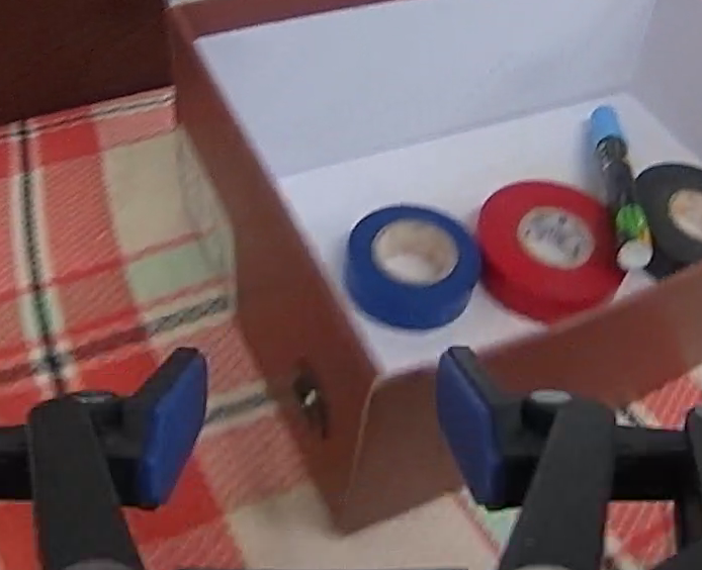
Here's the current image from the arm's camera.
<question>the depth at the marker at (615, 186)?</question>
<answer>about 33.8 centimetres</answer>
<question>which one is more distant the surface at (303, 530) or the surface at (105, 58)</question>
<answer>the surface at (105, 58)</answer>
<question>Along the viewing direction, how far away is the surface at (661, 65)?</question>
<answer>about 39.3 centimetres</answer>
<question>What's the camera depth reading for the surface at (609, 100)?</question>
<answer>about 42.1 centimetres</answer>
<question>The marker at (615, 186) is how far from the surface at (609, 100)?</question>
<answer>about 10.8 centimetres</answer>
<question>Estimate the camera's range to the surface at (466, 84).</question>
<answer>about 36.4 centimetres</answer>
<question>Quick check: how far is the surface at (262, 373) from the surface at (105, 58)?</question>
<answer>about 22.7 centimetres</answer>
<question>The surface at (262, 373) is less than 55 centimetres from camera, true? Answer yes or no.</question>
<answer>yes</answer>
